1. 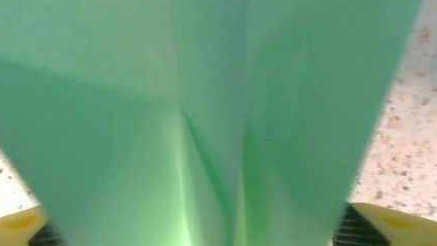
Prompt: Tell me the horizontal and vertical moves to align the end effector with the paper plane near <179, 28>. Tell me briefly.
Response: Move 0.8cm left and 3.0cm up to align with the paper plane near <179, 28>.

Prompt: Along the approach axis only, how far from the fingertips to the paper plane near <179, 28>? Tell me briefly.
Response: About 4.9cm, forward only.

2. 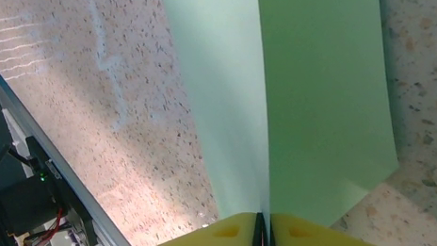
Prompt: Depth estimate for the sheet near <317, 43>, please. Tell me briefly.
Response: About 7.8cm from the camera.

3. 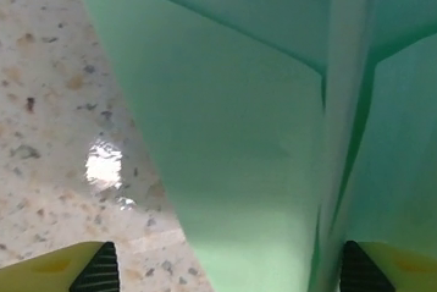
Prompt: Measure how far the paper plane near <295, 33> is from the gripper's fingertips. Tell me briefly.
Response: Looks like 4.7cm.

